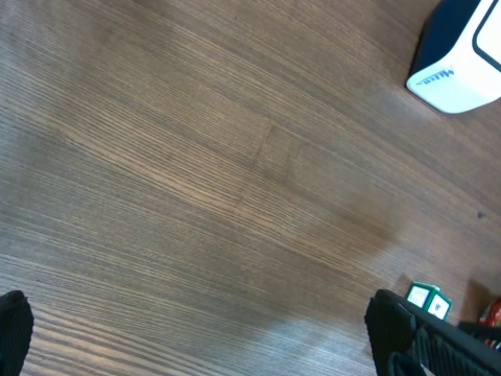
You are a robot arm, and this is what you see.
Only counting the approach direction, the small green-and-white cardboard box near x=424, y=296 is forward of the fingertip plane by 204 mm.
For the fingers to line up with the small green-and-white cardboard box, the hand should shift 240 mm right.
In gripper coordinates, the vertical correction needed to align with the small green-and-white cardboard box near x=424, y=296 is 191 mm down.
